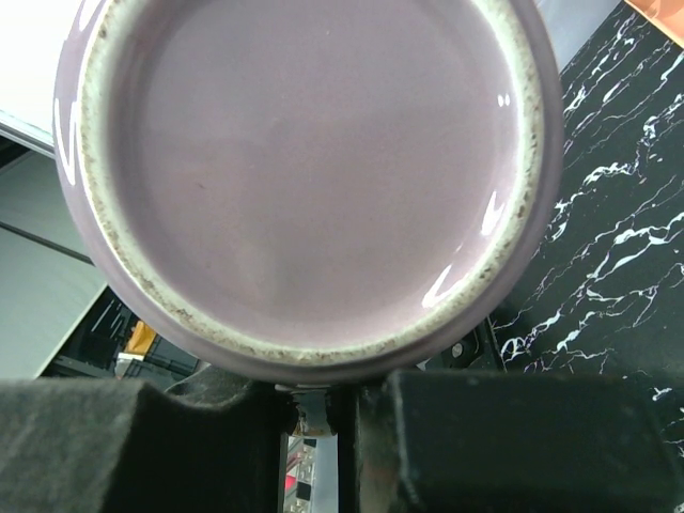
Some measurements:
[INFO] the surface at (180, 149) z distance from camera: 76 millimetres
[INFO] the surface at (309, 254) depth estimate: 77 millimetres
[INFO] Distance (the surface at (180, 149), the surface at (210, 127)): 7 millimetres
[INFO] viewer distance to the surface at (493, 246): 74 millimetres
[INFO] the surface at (143, 252) distance from lens: 71 millimetres
[INFO] sensor-to-surface at (210, 127) distance: 77 millimetres
[INFO] 3D dist the surface at (173, 153) to the surface at (301, 386): 48 millimetres
